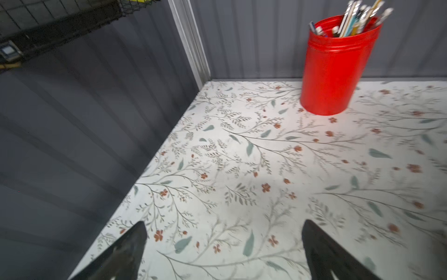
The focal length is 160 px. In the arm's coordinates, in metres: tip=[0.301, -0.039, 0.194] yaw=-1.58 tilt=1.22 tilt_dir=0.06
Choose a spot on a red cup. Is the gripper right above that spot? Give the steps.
Red cup: pixel (335, 72)
Where the gripper would land: (245, 268)
Offset right in the image: about 0.203 m
Offset up in the image: about 0.255 m
Image right, in the arm's axes = (cos(yaw), sin(yaw)) = (cos(-1.58), sin(-1.58)) = (-0.009, -1.000)
Image up, in the arm's axes = (-sin(yaw), cos(yaw)) = (1.000, -0.009)
Move = offset right * image right + offset up * image up = 0.203 * (-0.009, -1.000) + 0.255 * (1.000, -0.009) = (0.253, -0.205) m
Goal = tip + move = (0.301, -0.039) + (0.253, -0.205) = (0.554, -0.244) m
Distance to move = sqrt(0.253^2 + (-0.205)^2) = 0.326 m
Lined up (within 0.02 m)? 0.326 >= 0.02, so no
